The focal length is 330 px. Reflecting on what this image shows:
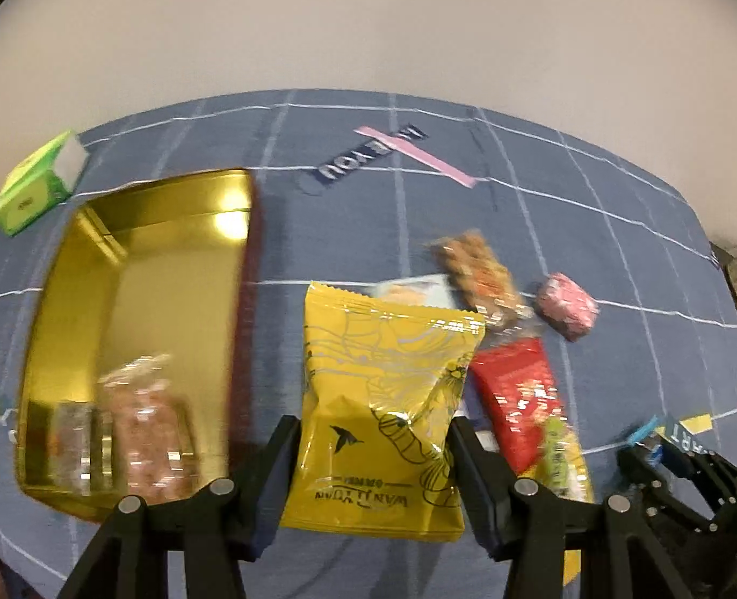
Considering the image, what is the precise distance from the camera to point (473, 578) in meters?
0.141

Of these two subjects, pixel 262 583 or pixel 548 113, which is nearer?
pixel 262 583

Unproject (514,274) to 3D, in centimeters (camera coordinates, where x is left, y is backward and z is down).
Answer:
(-11.7, -24.7, -2.2)

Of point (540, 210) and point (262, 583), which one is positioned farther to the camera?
point (540, 210)

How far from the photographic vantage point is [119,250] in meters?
0.231

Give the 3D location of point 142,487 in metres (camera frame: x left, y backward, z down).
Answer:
(0.132, -0.133, 0.103)

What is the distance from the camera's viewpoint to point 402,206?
10.61 inches

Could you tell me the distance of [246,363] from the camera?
18.1 cm

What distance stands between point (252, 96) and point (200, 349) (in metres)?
0.335

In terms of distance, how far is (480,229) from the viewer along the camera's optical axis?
10.43 inches

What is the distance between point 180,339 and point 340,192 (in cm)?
17.3

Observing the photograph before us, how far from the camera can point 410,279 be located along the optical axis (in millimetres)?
218

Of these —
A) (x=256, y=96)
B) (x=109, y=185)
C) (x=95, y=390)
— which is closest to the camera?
(x=95, y=390)

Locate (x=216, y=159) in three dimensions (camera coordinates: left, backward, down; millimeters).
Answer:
(152, -287, -144)

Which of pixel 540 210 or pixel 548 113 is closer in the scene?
pixel 540 210

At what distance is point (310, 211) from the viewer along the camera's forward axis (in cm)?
26.0

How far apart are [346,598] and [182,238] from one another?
285 millimetres

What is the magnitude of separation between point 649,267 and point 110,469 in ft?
1.738

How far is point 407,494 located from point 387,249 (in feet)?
0.604

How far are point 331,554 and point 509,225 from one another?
0.288 meters

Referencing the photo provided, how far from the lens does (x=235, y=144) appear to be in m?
0.300

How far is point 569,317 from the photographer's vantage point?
212mm

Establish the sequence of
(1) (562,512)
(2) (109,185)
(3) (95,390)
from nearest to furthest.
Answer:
(1) (562,512)
(3) (95,390)
(2) (109,185)
